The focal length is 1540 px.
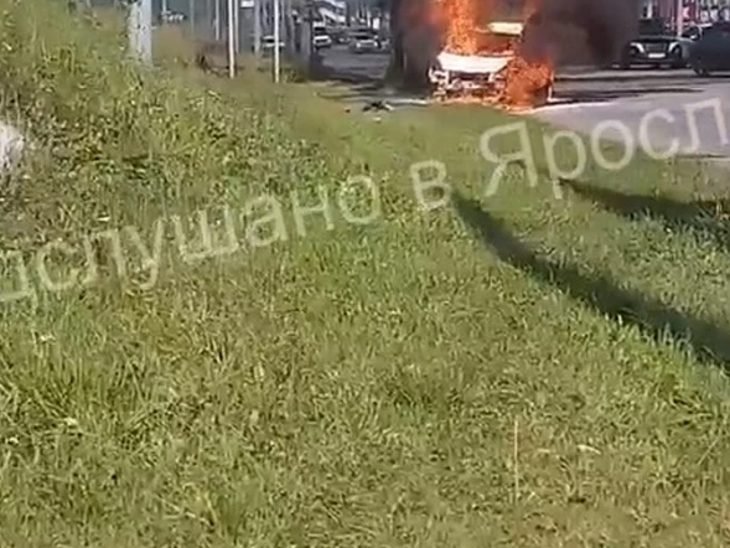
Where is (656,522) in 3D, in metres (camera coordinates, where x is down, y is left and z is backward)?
(0.73, -0.85, -4.48)

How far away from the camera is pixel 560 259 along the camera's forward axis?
848 centimetres

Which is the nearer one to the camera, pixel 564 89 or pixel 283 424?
pixel 283 424

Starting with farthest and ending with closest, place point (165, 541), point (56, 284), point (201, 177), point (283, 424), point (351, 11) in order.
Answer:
point (351, 11), point (201, 177), point (56, 284), point (283, 424), point (165, 541)

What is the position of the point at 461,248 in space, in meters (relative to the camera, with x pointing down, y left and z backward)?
(-0.14, -0.55, -8.70)

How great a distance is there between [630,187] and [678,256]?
436cm

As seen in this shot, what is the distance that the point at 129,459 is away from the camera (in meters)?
4.85

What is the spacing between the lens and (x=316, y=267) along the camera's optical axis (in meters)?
7.66

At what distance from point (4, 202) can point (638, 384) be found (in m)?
4.11

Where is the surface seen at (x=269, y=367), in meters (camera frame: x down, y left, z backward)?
(0.36, 0.36, -5.85)

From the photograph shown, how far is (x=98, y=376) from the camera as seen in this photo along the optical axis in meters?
5.50

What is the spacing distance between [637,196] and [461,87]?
50.2ft

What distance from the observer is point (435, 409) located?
18.0 ft

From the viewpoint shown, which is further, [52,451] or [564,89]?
[564,89]

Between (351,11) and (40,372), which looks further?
(351,11)

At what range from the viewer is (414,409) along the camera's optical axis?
5.49 m

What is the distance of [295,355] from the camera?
6054 millimetres

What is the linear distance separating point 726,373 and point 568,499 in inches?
59.5

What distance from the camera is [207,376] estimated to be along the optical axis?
223 inches

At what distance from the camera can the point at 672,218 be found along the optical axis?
10.3 metres

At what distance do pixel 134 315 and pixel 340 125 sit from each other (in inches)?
341

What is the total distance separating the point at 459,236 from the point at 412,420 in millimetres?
3903

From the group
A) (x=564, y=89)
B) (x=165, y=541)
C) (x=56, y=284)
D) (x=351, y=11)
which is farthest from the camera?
(x=351, y=11)
